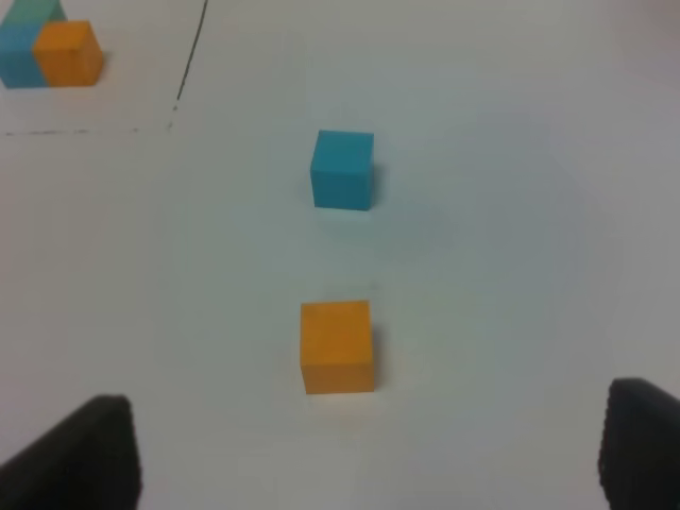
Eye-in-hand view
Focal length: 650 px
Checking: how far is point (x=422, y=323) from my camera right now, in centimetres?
Its depth is about 41.1 centimetres.
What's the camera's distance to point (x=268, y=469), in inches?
13.9 inches, roughly.
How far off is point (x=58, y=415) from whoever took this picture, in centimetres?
Approximately 37.2 centimetres.
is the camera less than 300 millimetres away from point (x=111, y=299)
No.
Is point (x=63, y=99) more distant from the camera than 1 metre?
No.
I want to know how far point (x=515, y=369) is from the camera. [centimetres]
39.1 centimetres or so.
